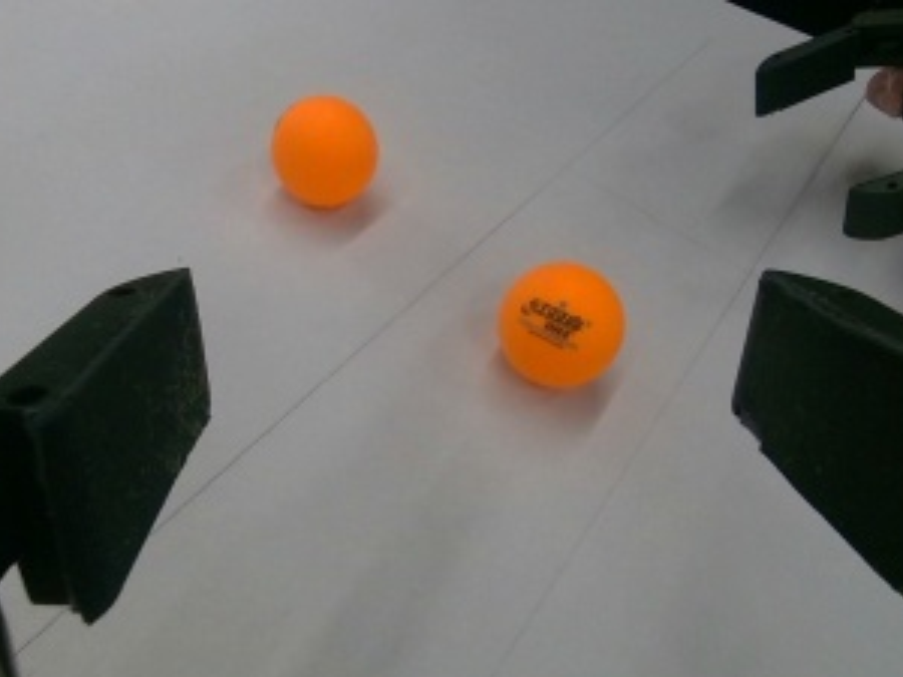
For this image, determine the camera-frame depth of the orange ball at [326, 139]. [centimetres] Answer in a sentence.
From the lens, the orange ball at [326, 139] is about 23.0 centimetres away.

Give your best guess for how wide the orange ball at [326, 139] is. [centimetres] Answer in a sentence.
For the orange ball at [326, 139], the width is 3.8 centimetres.

